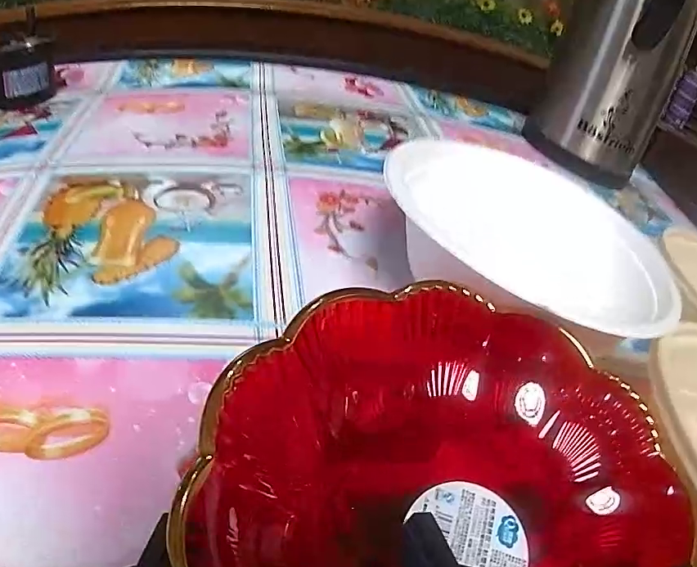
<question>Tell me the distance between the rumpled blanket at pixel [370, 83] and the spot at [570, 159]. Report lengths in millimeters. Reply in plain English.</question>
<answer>I can't answer that: there isn't a rumpled blanket in the photo.</answer>
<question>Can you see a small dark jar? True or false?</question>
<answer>true</answer>
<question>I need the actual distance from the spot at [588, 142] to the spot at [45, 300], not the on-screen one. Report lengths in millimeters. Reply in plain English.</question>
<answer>My estimate is 471 millimetres.</answer>
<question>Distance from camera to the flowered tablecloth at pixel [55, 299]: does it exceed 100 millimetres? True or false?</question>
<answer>true</answer>
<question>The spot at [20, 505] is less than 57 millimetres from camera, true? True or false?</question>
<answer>false</answer>
